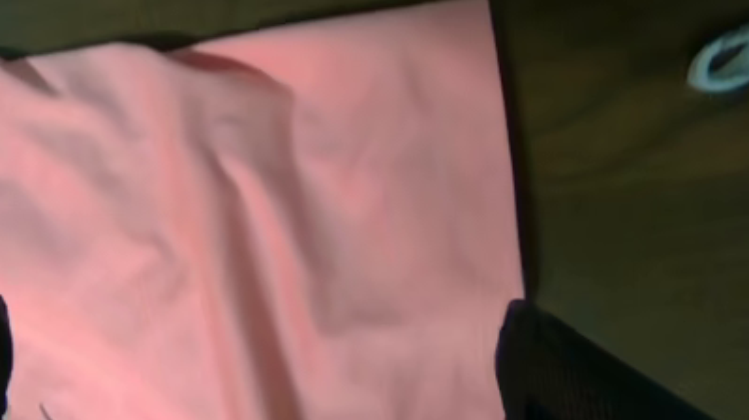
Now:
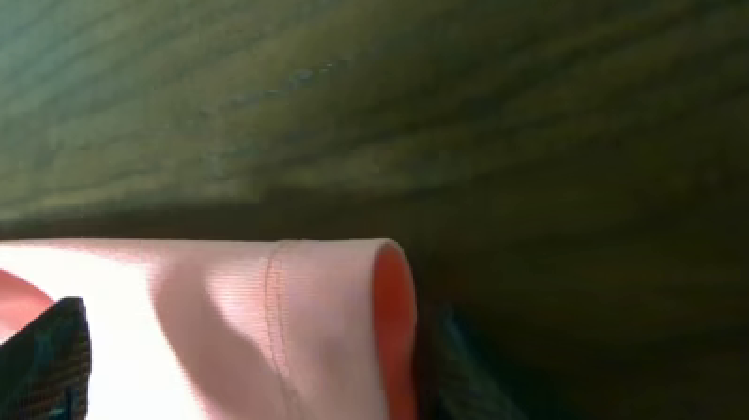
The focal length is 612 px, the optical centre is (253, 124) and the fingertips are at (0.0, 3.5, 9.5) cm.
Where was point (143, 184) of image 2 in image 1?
out of view
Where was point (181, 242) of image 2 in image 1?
[364, 8]
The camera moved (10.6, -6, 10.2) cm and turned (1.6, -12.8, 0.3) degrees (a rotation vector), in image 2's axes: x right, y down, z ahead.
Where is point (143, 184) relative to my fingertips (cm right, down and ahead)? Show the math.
Match in image 1: out of view, so can't triangulate
Estimated depth: about 14.0 cm
Right of the camera = (x - centre x) * depth / focal length = (143 - 253) * 14.0 / 612 = -2.5 cm
Down from the camera = (y - centre y) * depth / focal length = (184 - 124) * 14.0 / 612 = 1.4 cm
Offset = (right, down, depth) - fingertips = (-2.5, 1.4, 14.0) - (0.0, 3.5, 9.5) = (-2.5, -2.1, 4.5) cm
Would closing now pinch that exact spot? no
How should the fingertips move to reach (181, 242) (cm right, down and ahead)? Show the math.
Match in image 1: (364, 8)
Lens distortion: small
Without the rotation = (364, 8) rotated by (-1.6, 12.8, -0.3) degrees = (512, 17)
Parallax in x = 512 - 181 = 331 px
Pixels from centre = 512 - 253 = 259 px
Depth = (focal length * move right - pixels from centre * move ahead) / parallax = (612 * 10.6 - 259 * 10.2) / 331 = (6487.2 - 2641.8) / 331 = 3845.4 / 331 = 11.6 cm
Right of the camera = (x - centre x) * depth / focal length = (181 - 253) * 11.6 / 612 = -1.4 cm
Down from the camera = (y - centre y) * depth / focal length = (242 - 124) * 11.6 / 612 = 2.2 cm
Offset = (right, down, depth) - fingertips = (-1.4, 2.2, 11.6) - (0.0, 3.5, 9.5) = (-1.4, -1.3, 2.1) cm
Would closing now pinch that exact spot? no
